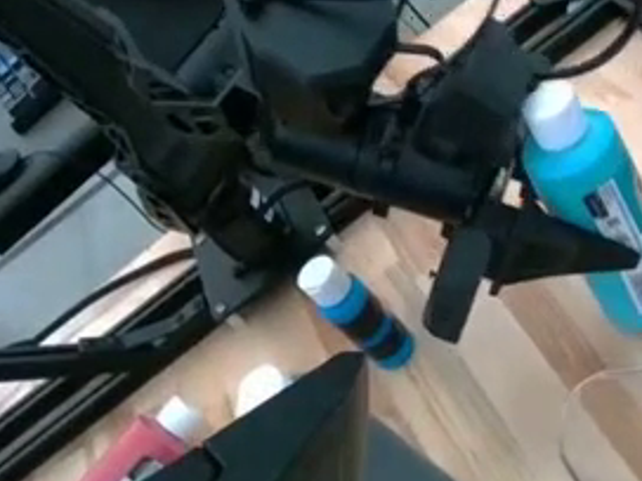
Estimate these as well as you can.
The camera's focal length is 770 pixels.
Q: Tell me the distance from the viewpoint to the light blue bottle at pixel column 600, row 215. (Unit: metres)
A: The depth is 0.377 metres.
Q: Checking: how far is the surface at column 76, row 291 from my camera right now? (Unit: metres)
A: I'd say 2.686 metres.
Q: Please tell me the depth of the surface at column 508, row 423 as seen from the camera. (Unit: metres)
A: Estimated at 0.459 metres.
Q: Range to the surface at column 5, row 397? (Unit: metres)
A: It's about 0.812 metres away.
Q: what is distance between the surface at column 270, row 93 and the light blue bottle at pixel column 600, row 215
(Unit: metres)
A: I'd say 0.174 metres.
